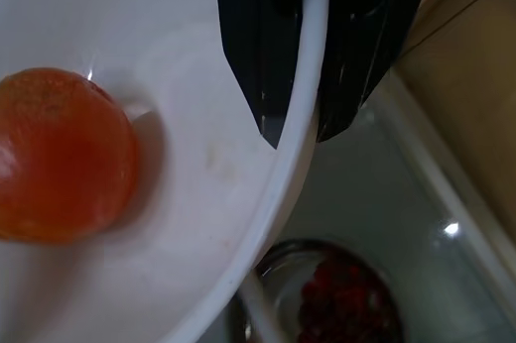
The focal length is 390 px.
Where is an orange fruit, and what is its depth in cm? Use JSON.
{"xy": [41, 156], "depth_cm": 12.2}
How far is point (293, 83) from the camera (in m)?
0.066
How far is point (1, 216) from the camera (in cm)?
12.3
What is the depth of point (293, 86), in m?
0.066
